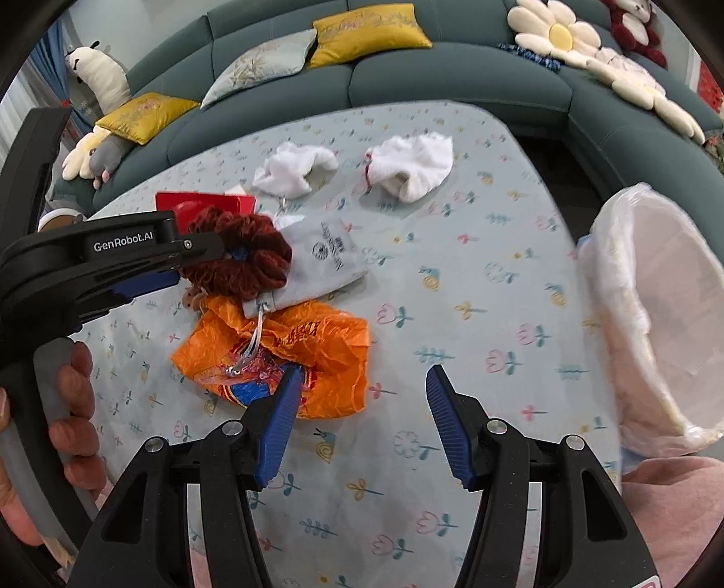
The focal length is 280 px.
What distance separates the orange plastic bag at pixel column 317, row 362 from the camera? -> about 16.5 cm
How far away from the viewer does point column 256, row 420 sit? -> about 8.4 cm
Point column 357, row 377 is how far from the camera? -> about 15.4 cm
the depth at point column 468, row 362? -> about 16.4 cm
